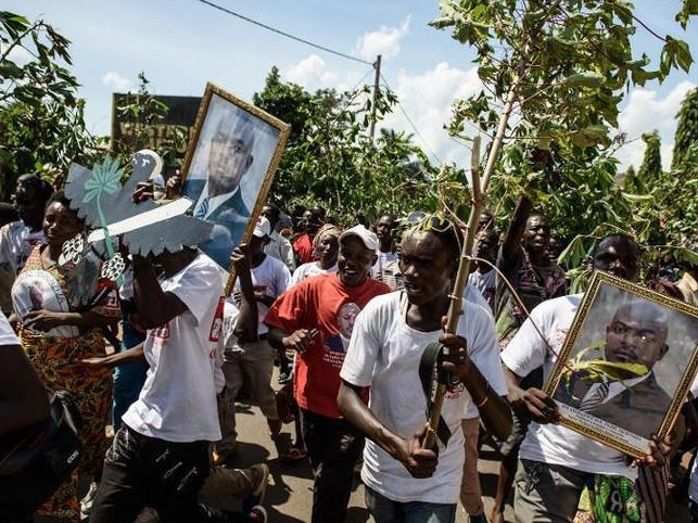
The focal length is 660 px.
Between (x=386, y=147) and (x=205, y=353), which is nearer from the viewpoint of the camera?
(x=205, y=353)

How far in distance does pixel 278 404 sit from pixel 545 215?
2502 millimetres

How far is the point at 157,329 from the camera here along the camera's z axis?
301cm

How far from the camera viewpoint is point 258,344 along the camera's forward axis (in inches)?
204

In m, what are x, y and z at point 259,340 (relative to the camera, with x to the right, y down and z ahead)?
(-0.69, 0.61, 5.18)

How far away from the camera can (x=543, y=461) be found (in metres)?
2.96

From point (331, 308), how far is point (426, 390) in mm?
1520

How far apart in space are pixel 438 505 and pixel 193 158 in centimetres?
233

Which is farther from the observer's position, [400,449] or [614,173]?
[614,173]

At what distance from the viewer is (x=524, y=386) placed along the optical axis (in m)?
4.22

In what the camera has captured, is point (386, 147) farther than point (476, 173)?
Yes

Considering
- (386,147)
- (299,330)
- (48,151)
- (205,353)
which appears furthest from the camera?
(386,147)

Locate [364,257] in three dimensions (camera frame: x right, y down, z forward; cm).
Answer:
(9, -2, 377)

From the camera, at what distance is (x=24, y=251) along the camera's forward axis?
18.4 ft

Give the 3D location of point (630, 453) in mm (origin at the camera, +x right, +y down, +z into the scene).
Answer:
(1178, 803, 2756)

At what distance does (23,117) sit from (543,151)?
11.2 feet

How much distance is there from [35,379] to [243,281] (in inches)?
78.2

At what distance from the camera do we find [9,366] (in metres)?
1.84

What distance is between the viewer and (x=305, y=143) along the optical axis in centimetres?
764

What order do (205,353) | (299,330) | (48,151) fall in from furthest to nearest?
(48,151) → (299,330) → (205,353)

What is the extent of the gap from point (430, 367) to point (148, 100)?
167 inches

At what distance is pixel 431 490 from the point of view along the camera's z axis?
262 cm

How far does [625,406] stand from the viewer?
2.78 meters
